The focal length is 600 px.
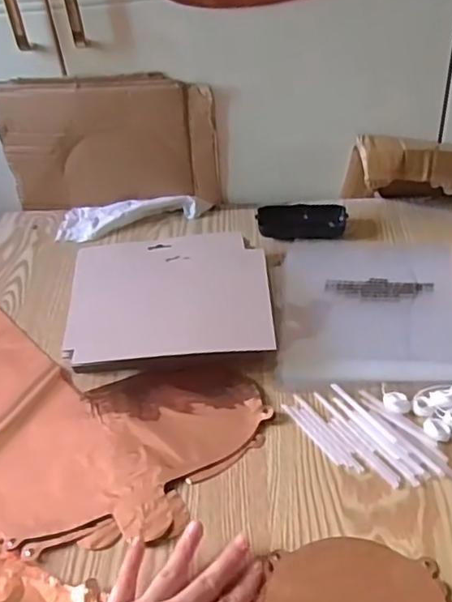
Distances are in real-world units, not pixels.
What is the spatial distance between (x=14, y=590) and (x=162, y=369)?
0.244 metres

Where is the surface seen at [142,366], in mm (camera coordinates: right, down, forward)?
(-87, 68, 624)

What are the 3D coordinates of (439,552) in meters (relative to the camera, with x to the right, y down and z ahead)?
(0.156, 0.185, 0.441)

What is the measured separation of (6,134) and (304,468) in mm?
579

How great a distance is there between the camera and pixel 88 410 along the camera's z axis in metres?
0.573

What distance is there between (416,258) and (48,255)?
45.8cm

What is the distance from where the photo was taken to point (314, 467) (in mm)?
506

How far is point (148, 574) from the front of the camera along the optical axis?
17.34 inches

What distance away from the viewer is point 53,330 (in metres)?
0.665

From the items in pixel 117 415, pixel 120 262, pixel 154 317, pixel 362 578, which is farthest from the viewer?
pixel 120 262

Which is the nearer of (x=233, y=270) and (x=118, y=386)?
(x=118, y=386)

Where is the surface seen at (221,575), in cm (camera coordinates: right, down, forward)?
(-0.3, 19.2, 42.0)

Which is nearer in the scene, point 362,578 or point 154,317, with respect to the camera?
point 362,578

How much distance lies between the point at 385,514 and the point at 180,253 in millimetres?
360

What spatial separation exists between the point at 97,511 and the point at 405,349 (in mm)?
327

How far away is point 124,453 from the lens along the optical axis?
526 mm

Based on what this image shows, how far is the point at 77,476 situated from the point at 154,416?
0.282 ft

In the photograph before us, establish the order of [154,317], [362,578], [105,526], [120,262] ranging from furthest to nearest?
[120,262] → [154,317] → [105,526] → [362,578]

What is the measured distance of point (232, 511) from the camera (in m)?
0.480

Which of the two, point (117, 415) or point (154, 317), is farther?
point (154, 317)

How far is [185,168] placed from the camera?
2.672ft

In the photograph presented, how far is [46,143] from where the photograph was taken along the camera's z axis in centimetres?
79.7

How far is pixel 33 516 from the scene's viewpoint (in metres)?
0.487
